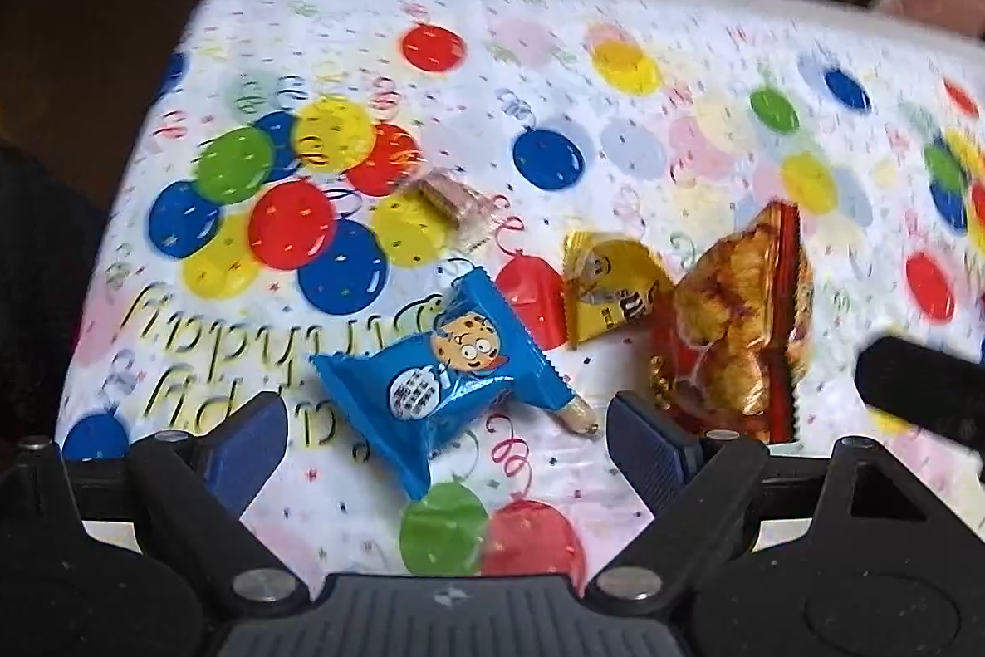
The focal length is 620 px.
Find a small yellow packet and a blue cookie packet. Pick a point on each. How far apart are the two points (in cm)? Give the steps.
Small yellow packet: at (613, 278), depth ≈ 26.1 cm
Blue cookie packet: at (410, 398), depth ≈ 21.9 cm
Offset in the image plane ≈ 9.4 cm
Depth offset = 26.1 - 21.9 = 4.2 cm
Straight-line distance = √(offset in the image plane² + depth offset²) = √(9.4² + 4.2²) = 10.3 cm
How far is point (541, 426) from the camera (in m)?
0.25
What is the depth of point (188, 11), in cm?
158.4
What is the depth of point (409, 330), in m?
0.27
